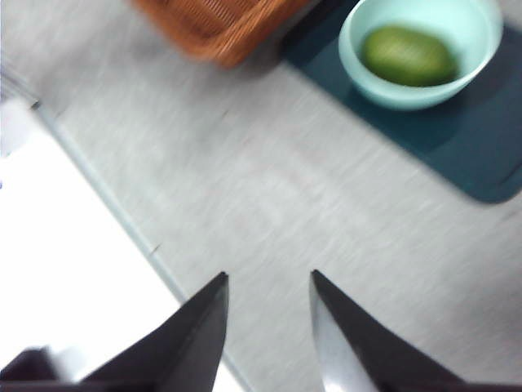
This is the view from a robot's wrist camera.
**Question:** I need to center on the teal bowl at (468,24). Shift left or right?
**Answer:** right

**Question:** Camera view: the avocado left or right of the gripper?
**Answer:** right

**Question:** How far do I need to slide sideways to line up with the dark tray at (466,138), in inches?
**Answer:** 6.8 right

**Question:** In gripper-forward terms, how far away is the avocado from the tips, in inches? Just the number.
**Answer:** 8.8

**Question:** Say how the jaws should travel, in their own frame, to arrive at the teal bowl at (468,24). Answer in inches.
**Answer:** 6.8 right, 3.7 up, 9.6 forward

